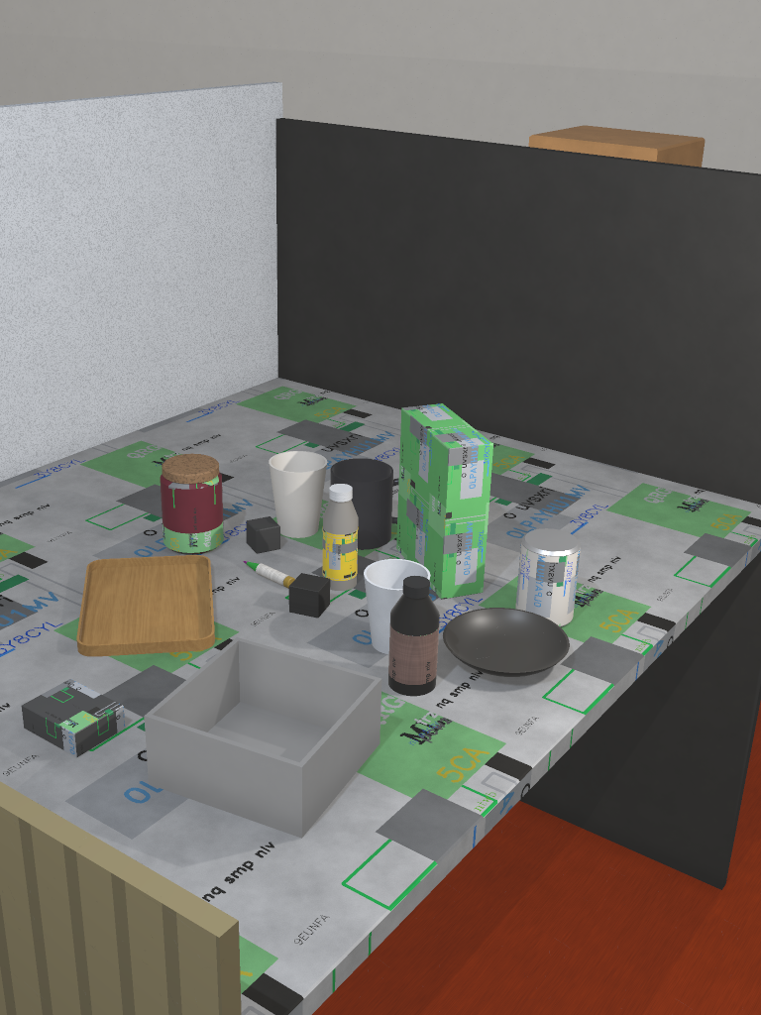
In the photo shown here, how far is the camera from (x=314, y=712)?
129.5cm

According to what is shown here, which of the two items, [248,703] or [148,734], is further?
[248,703]

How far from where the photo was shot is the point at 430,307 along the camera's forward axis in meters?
2.127

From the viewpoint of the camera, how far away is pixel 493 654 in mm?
1443

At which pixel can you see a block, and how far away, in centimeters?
(309, 595), 150.9 centimeters

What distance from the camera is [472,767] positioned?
124.4 centimetres

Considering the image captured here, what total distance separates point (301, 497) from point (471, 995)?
2.885 ft

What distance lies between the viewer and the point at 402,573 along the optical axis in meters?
1.467

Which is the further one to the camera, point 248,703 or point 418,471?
point 418,471

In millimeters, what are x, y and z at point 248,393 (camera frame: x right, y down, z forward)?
(-256, -221, 2305)

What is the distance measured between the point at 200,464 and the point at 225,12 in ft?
12.030

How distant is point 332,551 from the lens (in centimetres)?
156.5

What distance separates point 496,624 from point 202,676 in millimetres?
412

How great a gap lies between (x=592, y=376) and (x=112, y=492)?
80.4 cm

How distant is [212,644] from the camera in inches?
57.12

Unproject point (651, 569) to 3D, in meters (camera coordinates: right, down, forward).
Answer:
(0.380, 0.087, 1.669)

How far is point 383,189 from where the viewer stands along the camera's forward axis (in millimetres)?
2103

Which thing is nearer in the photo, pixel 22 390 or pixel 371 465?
pixel 371 465

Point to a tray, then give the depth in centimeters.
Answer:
[147, 606], 153.0 centimeters
